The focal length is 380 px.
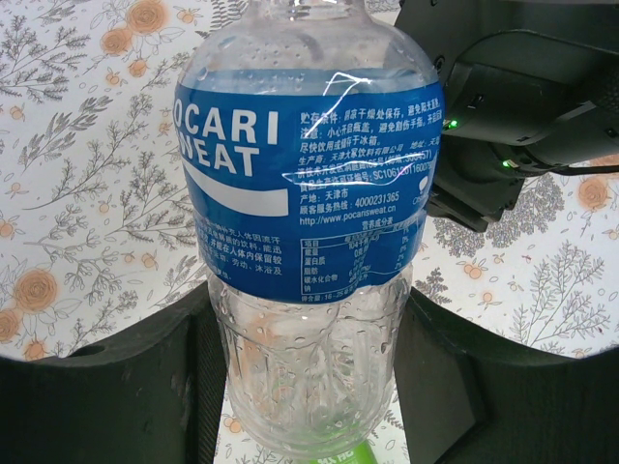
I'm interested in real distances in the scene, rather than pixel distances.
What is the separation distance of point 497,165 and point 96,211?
34.2 cm

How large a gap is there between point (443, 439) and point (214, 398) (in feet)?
0.23

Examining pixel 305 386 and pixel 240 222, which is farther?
pixel 305 386

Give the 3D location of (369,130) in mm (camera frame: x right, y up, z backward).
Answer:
(11, 18, -66)

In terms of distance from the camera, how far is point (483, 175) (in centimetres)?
22.9

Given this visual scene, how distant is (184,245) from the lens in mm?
354

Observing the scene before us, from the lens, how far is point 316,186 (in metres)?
0.07

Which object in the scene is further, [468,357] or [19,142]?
[19,142]

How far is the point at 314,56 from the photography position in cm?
6.8

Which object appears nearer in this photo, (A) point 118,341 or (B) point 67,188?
(A) point 118,341

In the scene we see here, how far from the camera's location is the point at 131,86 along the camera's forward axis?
14.84 inches

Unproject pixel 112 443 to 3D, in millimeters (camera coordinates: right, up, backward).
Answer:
(-33, -36, -65)

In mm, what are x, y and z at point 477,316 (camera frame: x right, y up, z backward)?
(157, -77, -345)

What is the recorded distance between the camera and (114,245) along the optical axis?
0.35 metres

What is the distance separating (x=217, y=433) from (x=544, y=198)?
36.5 centimetres

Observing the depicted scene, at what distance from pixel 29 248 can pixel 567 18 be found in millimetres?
424

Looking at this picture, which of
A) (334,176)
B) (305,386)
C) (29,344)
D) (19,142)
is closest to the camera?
(334,176)

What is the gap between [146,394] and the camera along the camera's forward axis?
7.2 centimetres

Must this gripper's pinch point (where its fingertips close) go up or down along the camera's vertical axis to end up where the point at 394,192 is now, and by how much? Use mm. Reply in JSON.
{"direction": "up", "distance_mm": 27}

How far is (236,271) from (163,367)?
0.99 inches

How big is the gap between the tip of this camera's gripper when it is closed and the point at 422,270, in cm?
22.8

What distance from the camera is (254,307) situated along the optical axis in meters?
0.09

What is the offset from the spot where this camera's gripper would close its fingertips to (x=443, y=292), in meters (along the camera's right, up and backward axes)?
(0.125, -0.036, -0.199)

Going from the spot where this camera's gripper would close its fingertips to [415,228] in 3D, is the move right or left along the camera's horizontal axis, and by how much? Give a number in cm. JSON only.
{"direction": "right", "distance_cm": 2.4}

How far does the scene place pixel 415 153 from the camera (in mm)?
73

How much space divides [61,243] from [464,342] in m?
0.38

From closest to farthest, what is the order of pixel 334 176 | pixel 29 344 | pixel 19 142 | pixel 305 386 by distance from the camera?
1. pixel 334 176
2. pixel 305 386
3. pixel 29 344
4. pixel 19 142
